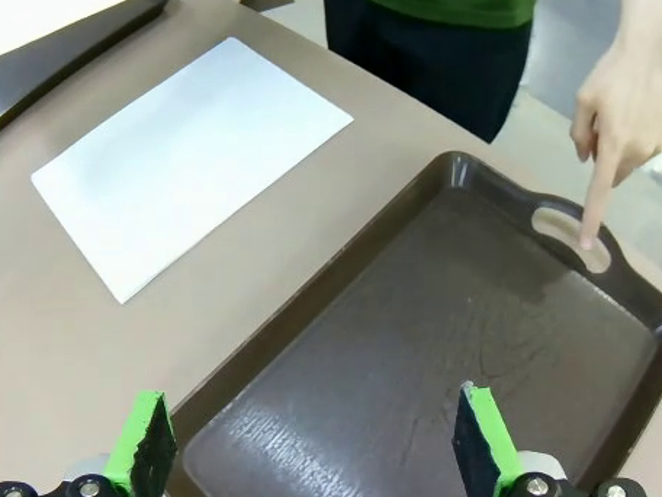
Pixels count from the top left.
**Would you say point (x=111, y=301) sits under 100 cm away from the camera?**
Yes.

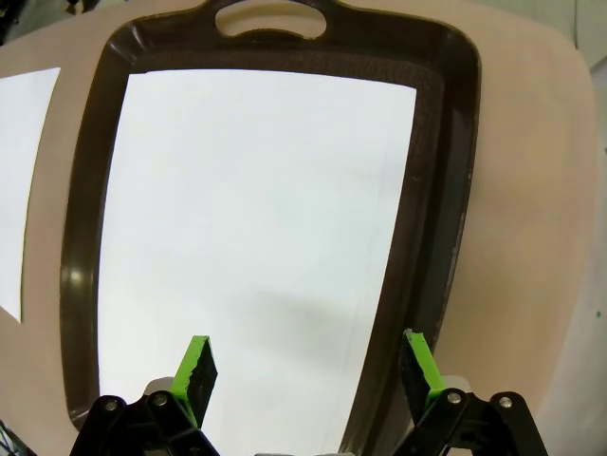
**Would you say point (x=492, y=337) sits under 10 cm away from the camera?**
No.

